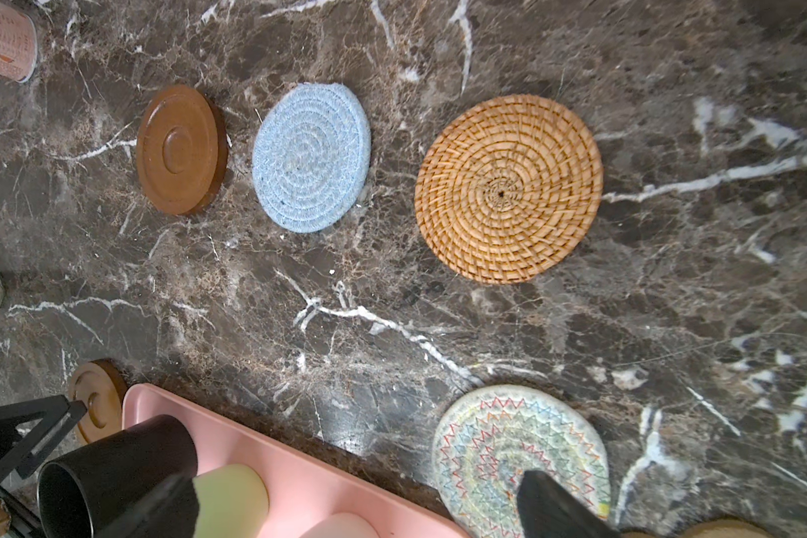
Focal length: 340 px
Getting the TCP in line with the rattan coaster near (510,174) takes 93mm to the right and 59mm up.
Getting the TCP in line with the whitish woven round coaster near (313,143) takes 36mm to the left and 72mm up.
The camera depth at the rattan coaster near (510,174) is 208mm.
The along-axis distance from the fingertips to the whitish woven round coaster near (313,143) works out to 220mm.
